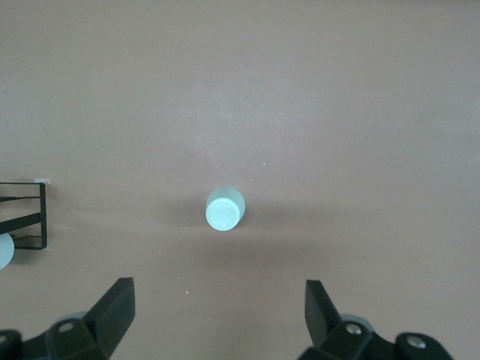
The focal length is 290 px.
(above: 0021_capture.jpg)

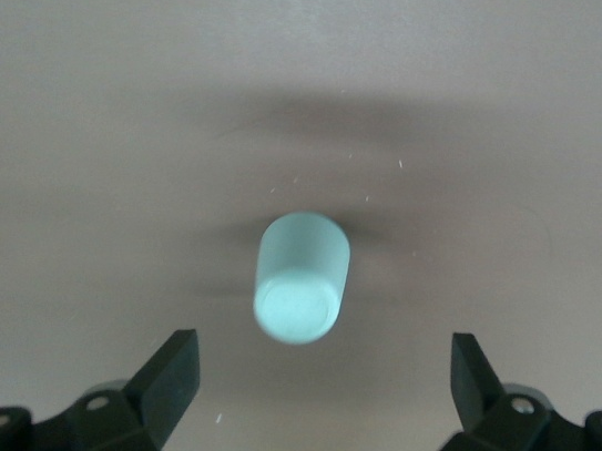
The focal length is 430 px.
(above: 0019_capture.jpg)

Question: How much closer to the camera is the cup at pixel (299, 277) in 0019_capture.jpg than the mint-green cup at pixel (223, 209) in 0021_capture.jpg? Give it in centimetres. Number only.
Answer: 20.5

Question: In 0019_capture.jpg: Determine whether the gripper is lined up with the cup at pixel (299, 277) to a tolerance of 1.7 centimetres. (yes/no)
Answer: no

